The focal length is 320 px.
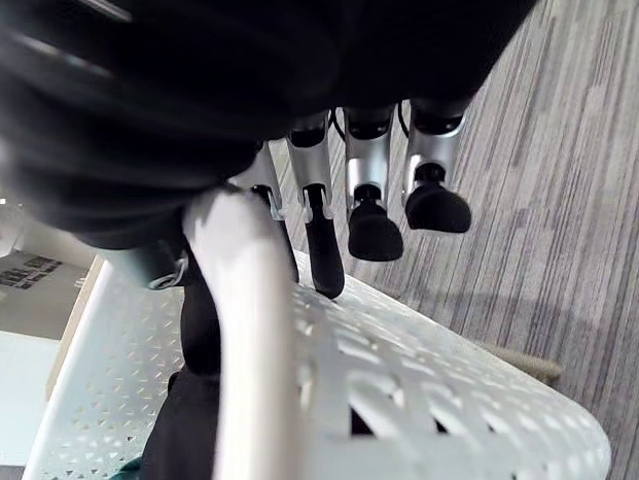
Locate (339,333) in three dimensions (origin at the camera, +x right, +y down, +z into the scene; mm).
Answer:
(6, 29, 100)

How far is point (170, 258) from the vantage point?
0.09 m

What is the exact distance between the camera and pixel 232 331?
2.45 inches

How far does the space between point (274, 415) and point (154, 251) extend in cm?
5.4

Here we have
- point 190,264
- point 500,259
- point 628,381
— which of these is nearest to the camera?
point 190,264

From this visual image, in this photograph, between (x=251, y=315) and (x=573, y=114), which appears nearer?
(x=251, y=315)

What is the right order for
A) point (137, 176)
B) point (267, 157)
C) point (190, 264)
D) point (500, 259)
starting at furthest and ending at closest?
point (500, 259)
point (267, 157)
point (190, 264)
point (137, 176)

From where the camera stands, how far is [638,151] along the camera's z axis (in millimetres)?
472

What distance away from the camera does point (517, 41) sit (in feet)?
2.28

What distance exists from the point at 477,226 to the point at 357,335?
56.9 cm

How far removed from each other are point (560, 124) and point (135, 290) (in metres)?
0.67

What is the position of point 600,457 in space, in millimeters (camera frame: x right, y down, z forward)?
(104, 80, 120)

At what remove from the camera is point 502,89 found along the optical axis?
0.68m

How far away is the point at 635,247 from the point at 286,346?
0.56 metres

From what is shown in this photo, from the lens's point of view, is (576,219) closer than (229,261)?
No

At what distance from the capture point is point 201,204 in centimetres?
7.3

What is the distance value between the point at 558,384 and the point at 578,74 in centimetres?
50.4

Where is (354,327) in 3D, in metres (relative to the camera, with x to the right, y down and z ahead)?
(0.013, 0.032, 0.119)

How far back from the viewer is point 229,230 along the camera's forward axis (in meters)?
0.07

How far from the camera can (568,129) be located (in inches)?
21.79

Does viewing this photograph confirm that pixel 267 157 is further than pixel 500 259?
No

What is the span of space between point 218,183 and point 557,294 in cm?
54.8

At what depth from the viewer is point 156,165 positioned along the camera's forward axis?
5.9 cm
